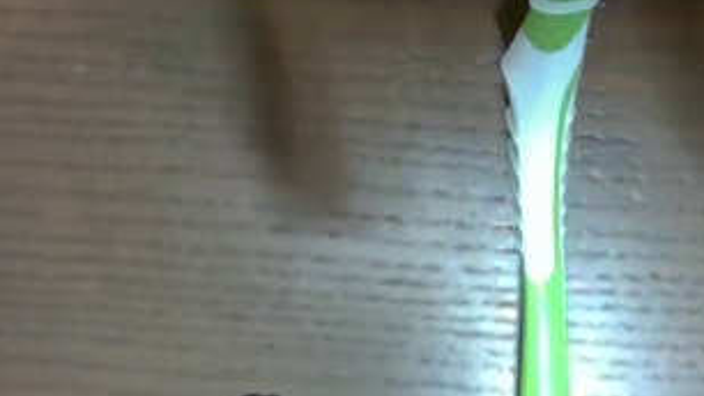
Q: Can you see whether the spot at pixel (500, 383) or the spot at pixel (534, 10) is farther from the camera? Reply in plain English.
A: It would be the spot at pixel (500, 383).
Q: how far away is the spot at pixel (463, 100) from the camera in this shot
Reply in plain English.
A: Its depth is about 4.6 inches.
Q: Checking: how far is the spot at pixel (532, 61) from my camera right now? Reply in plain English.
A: The camera is 4.0 inches from the spot at pixel (532, 61).
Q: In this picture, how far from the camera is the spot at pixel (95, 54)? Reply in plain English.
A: Approximately 4.9 inches.
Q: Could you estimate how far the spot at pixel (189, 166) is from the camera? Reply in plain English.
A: Estimated at 5.1 inches.
